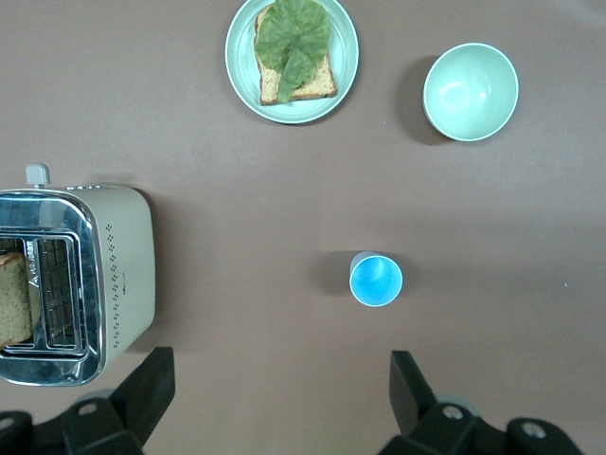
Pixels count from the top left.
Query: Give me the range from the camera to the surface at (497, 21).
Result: 55.6 centimeters
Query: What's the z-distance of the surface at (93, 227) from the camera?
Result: 43.7 centimeters
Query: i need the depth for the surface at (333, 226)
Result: 60.8 centimeters
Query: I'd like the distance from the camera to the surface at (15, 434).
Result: 9.7 centimeters
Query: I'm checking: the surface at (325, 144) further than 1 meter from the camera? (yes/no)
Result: no
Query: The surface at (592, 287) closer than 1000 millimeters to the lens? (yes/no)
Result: yes
